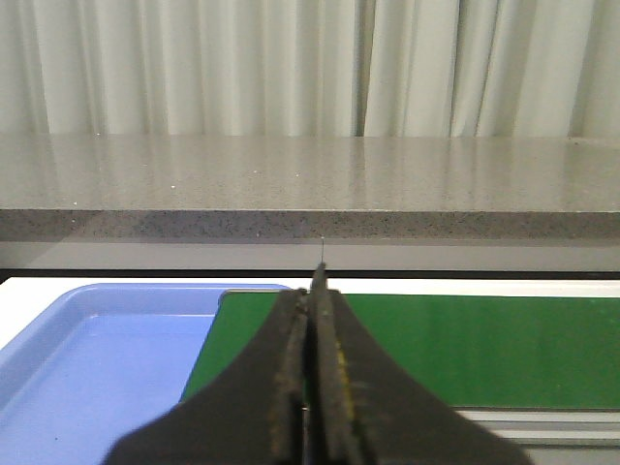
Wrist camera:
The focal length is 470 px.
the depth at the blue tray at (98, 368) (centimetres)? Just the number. 44.6
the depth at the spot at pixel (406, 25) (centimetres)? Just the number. 110.5
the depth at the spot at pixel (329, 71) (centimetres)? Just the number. 113.4
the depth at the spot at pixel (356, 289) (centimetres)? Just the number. 60.6
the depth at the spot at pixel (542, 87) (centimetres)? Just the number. 114.4
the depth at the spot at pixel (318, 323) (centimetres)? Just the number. 9.8
